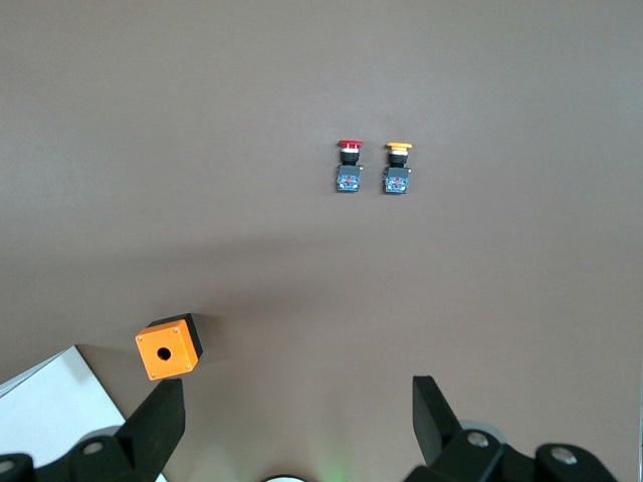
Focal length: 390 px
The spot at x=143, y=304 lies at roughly 66 cm from the camera.
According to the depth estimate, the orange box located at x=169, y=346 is 61 cm from the camera.
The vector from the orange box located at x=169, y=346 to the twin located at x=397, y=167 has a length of 45 cm.
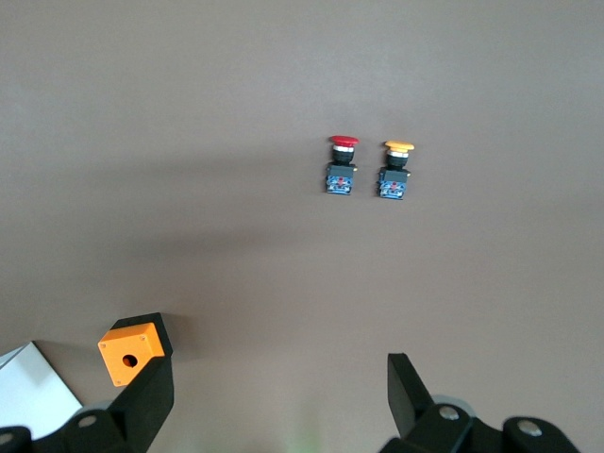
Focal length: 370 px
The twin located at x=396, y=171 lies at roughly 50 cm from the camera.
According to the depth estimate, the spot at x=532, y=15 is 48 cm from the camera.
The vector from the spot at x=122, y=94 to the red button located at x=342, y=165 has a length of 31 cm.
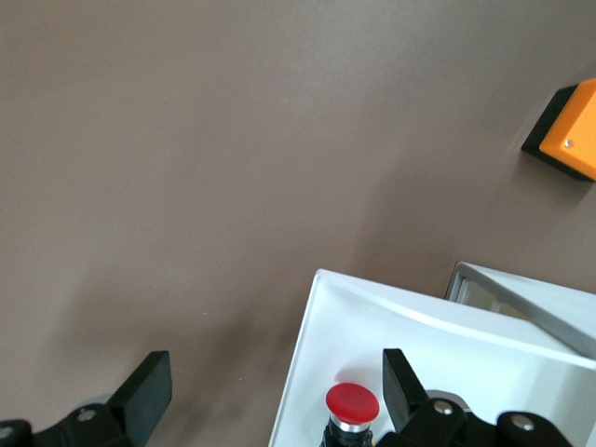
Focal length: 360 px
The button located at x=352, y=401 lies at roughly 26 cm from the camera.
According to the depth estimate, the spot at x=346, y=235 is 41 cm from the camera.
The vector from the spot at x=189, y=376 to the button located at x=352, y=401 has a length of 27 cm.
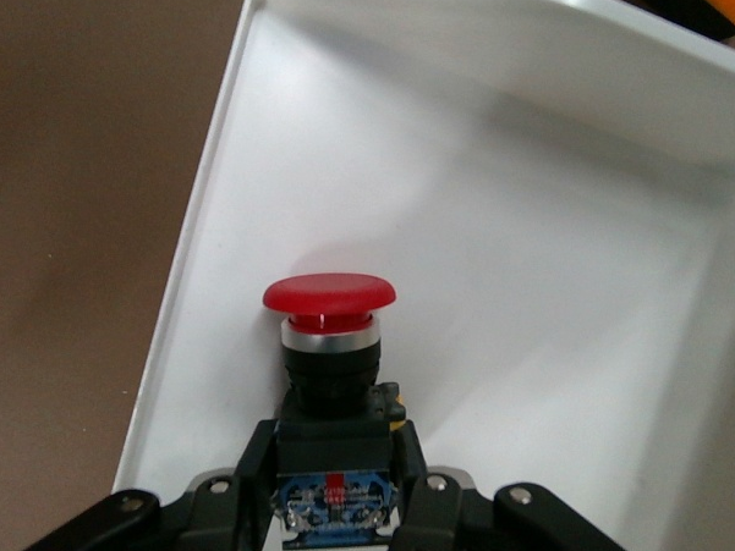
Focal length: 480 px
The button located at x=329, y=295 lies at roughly 13 cm from the camera.
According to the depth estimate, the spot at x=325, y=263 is 16 cm from the camera.
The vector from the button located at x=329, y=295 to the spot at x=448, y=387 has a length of 7 cm.
